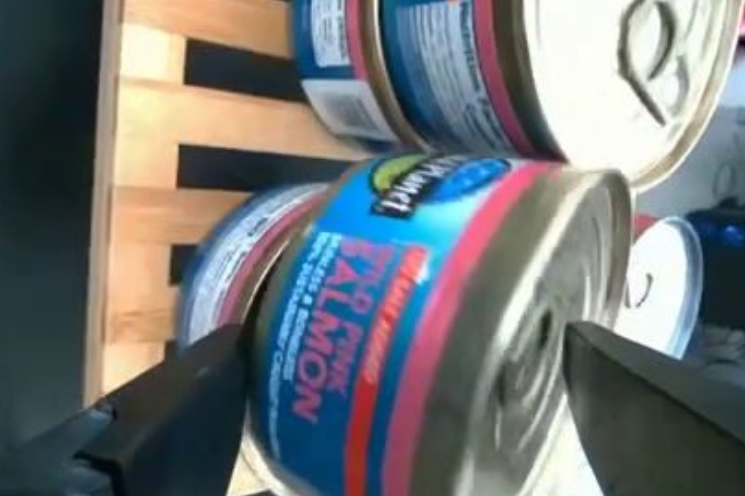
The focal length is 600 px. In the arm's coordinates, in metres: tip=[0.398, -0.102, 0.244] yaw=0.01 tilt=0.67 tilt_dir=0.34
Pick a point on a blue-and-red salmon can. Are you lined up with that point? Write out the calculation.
Blue-and-red salmon can: pixel (434, 347)
Going straight down, the gripper lands at: (69, 231)
Gap right in the picture ≈ -0.011 m (as if seen from straight overhead; perspective puts the point's pixel right of the landing spot)
Gap up in the picture ≈ 0.009 m (as if seen from straight overhead; perspective puts the point's pixel below the landing spot)
Picture right, in the arm's axes = (cos(yaw), sin(yaw)) = (cos(0.01), sin(0.01)) = (1.000, 0.010)
Picture up, in the arm's axes = (-sin(yaw), cos(yaw)) = (-0.010, 1.000)
Move = gap right · picture right + gap up · picture up = -0.011 · (1.000, 0.010) + 0.009 · (-0.010, 1.000) = (-0.011, 0.009) m
Goal = tip + move = (0.398, -0.102) + (-0.011, 0.009) = (0.387, -0.093) m
Distance to move = √((-0.011)² + 0.009²) = 0.014 m
Lined up (within 0.02 m)? 0.014 < 0.02, so yes
